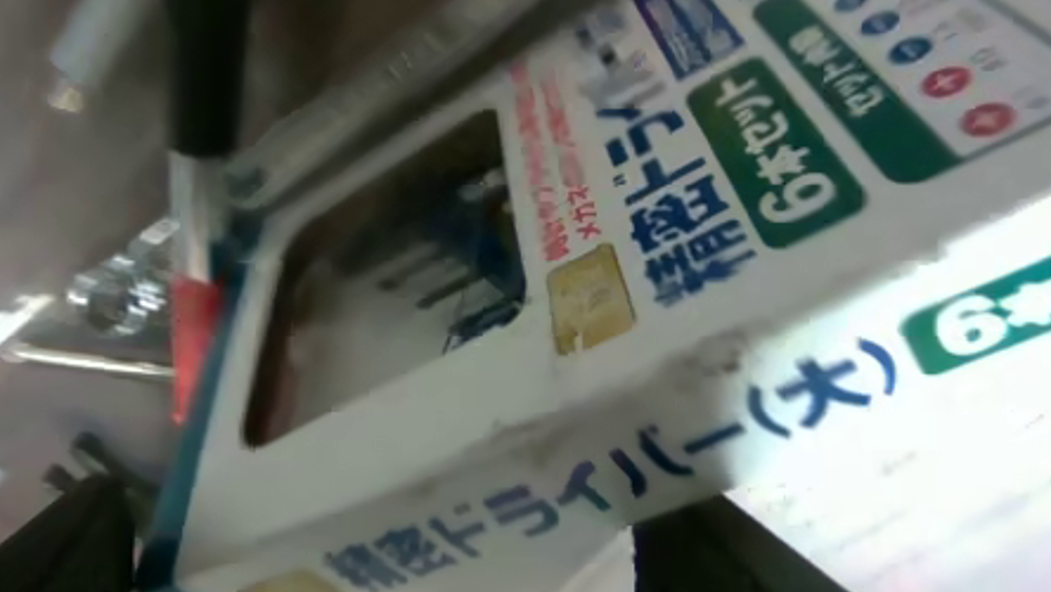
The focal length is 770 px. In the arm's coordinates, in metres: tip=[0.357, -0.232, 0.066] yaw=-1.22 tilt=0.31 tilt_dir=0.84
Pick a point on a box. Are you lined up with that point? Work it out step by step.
Box: at (777, 211)
Going straight down, the gripper lands at: (404, 505)
Error right in the picture ≈ 0.036 m
Error up in the picture ≈ 0.040 m
Picture right, in the arm's axes = (cos(yaw), sin(yaw)) = (cos(-1.22), sin(-1.22)) = (0.344, -0.939)
Picture up, in the arm's axes = (-sin(yaw), cos(yaw)) = (0.939, 0.344)
Move = error right · picture right + error up · picture up = 0.036 · (0.344, -0.939) + 0.040 · (0.939, 0.344) = (0.050, -0.020) m
New position = tip + move = (0.357, -0.232) + (0.050, -0.020) = (0.407, -0.252) m
Distance to move = √(0.050² + (-0.020)²) = 0.054 m
Lined up (within 0.02 m)? 0.054 ≥ 0.02, so no
